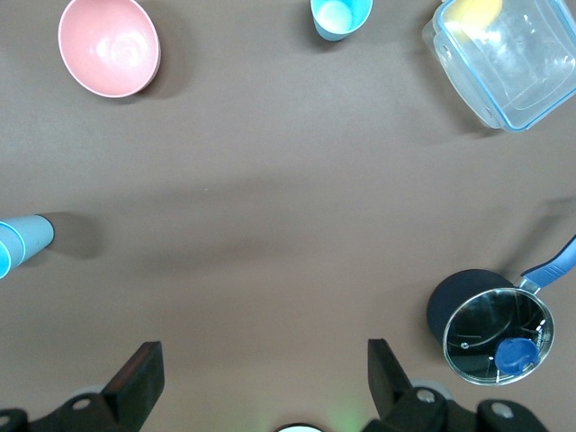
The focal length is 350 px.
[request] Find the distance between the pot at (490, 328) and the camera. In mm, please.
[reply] 556 millimeters
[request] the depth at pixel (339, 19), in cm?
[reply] 49.6 centimeters
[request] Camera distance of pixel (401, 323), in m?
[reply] 0.623 meters
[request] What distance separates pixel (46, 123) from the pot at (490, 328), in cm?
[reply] 77.8 centimeters
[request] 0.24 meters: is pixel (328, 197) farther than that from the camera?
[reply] yes
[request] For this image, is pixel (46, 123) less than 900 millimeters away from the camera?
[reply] yes
